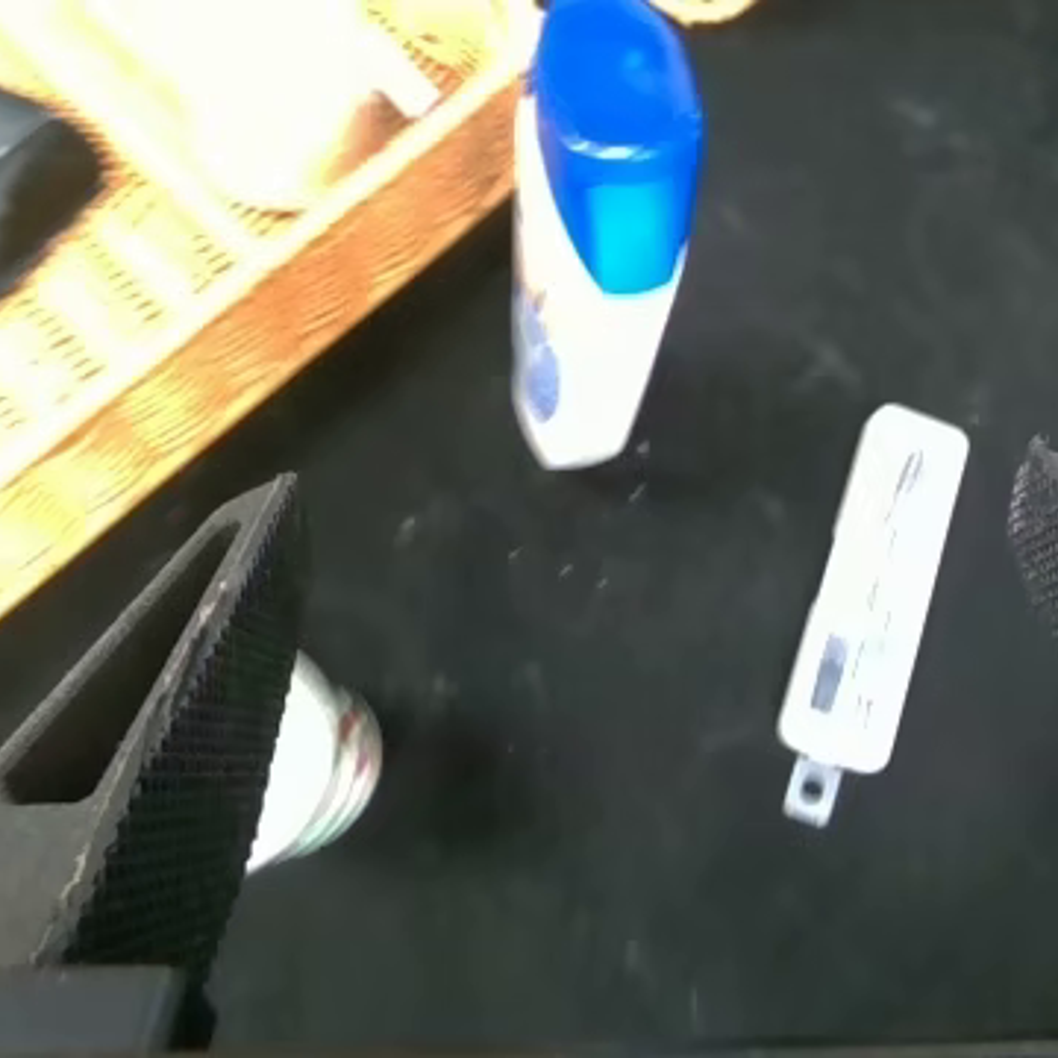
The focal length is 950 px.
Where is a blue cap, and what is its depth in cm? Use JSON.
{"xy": [612, 77], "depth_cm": 18.6}
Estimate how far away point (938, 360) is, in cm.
35.7
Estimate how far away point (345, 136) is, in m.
0.355
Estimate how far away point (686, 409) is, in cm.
34.4
